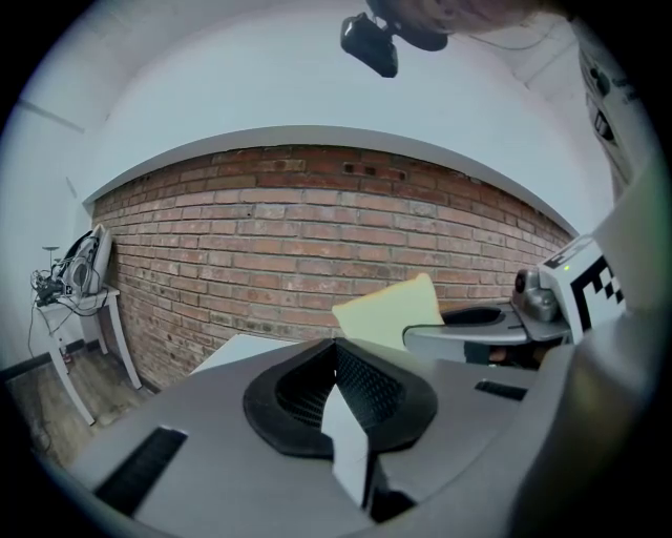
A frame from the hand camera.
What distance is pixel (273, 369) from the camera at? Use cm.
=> 6.6 cm
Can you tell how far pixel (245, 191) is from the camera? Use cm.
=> 50.0 cm
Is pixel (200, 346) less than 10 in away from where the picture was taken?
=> no
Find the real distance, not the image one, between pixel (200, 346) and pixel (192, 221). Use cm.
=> 54.2 cm
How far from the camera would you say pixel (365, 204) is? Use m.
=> 0.506 m
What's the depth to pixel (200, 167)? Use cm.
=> 48.7 cm
